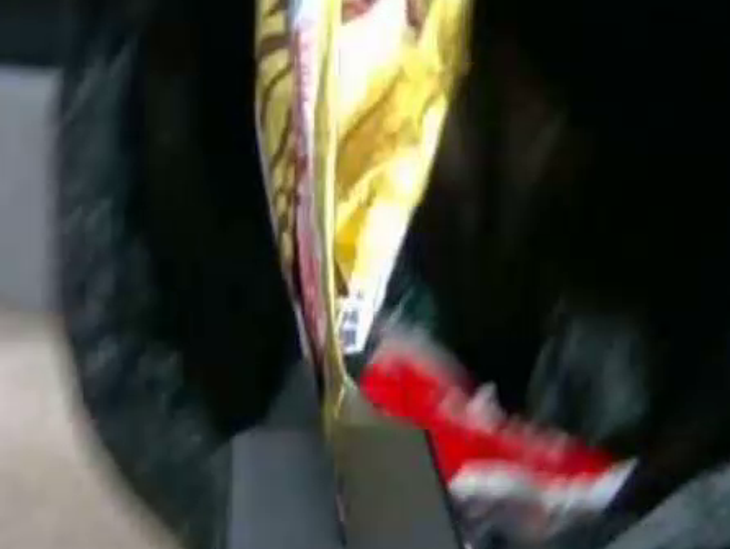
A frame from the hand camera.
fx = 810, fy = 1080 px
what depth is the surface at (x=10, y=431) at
62.7 cm
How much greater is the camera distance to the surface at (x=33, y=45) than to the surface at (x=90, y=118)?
42.3 cm
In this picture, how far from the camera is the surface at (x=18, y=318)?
74.8 cm
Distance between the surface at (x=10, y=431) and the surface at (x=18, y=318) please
14.5 cm
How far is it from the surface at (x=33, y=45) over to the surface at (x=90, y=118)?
48.1 cm
